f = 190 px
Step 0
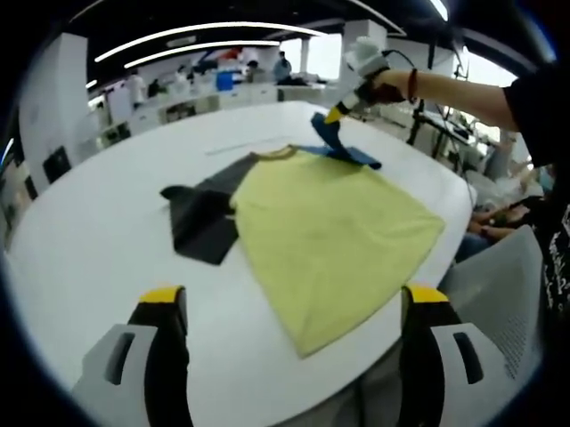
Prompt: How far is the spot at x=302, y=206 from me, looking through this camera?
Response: approximately 327 mm

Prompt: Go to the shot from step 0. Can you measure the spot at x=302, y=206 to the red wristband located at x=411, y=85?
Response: approximately 293 mm

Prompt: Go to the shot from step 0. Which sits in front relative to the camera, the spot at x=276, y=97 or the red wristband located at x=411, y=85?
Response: the red wristband located at x=411, y=85

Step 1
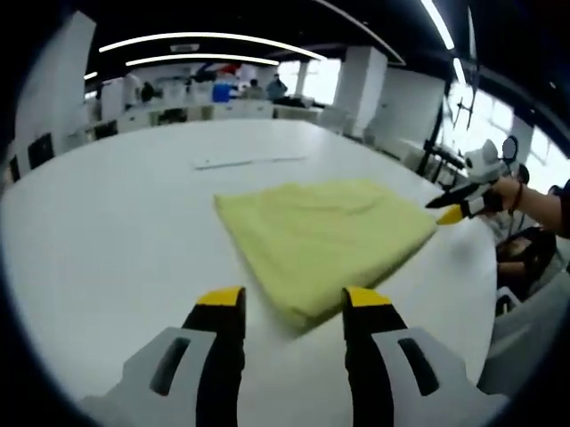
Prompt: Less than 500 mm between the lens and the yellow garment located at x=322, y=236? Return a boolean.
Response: true

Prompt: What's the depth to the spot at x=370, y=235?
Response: approximately 257 mm

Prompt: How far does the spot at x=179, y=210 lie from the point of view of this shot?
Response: approximately 235 mm

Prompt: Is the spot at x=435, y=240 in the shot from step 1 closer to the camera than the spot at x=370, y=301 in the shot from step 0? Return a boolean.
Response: false

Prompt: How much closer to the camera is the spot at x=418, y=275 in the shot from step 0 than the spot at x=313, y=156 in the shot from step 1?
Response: 301 mm

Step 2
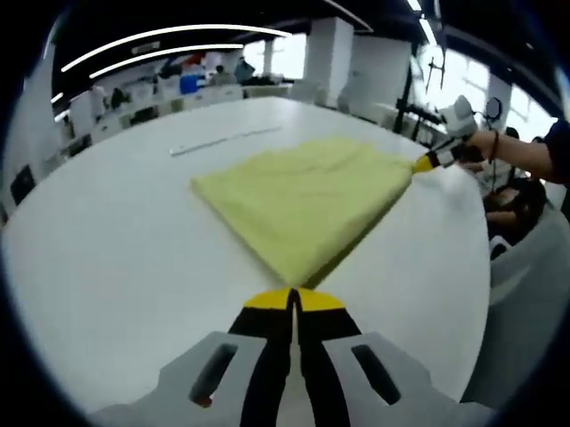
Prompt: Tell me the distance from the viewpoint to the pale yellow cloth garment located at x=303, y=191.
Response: approximately 249 mm

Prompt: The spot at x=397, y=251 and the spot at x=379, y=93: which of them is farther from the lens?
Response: the spot at x=379, y=93

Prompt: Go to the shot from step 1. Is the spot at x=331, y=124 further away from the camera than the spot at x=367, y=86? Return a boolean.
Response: false

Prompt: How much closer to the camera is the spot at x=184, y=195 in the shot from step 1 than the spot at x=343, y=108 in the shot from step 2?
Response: 2952 mm

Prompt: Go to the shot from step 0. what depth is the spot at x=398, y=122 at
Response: approximately 3779 mm

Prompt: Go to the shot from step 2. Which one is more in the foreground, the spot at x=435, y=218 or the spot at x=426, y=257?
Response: the spot at x=426, y=257

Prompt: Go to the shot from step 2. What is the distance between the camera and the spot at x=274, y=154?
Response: approximately 337 mm

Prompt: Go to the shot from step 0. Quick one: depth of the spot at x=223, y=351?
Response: approximately 149 mm

